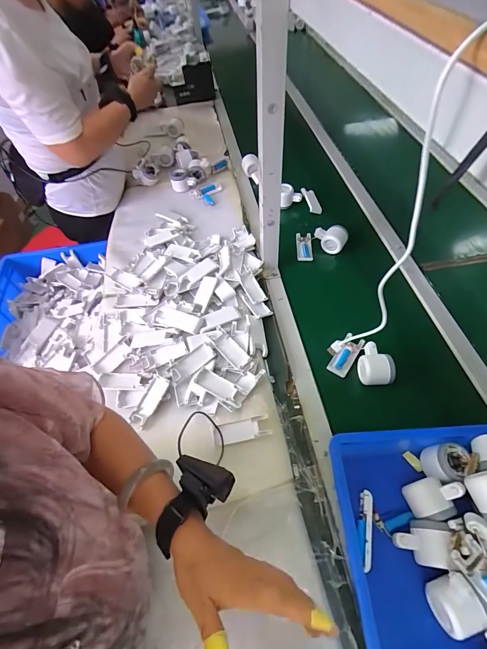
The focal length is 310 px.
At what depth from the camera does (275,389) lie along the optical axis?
2.063 feet

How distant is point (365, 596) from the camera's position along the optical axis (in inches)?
17.40

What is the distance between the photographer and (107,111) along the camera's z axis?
720 millimetres

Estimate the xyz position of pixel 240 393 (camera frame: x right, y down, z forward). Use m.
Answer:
(-0.006, 0.132, 0.599)

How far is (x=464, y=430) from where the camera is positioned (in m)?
0.495

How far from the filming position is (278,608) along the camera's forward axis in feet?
0.920

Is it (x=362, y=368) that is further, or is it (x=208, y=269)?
(x=208, y=269)

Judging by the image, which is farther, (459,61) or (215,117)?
(215,117)

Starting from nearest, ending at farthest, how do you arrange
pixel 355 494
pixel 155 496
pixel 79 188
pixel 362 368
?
pixel 155 496, pixel 355 494, pixel 362 368, pixel 79 188

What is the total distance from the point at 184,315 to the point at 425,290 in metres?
0.587

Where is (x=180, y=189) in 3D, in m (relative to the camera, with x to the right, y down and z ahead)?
(-0.202, -0.430, 1.004)

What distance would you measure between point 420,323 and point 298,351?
0.971 feet

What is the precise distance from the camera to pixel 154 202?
996 millimetres

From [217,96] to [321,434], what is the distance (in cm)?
139.1

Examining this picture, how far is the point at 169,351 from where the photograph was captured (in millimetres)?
655

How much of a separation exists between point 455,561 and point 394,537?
0.248 ft

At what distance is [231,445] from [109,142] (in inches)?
29.89

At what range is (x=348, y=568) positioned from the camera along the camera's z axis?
460 millimetres

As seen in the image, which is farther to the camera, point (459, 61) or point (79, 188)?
point (79, 188)

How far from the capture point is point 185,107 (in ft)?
4.333

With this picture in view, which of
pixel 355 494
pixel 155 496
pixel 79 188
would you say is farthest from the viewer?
pixel 79 188

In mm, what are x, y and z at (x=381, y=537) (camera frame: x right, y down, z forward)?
(206, 318, 469)

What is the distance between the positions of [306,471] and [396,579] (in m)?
0.180
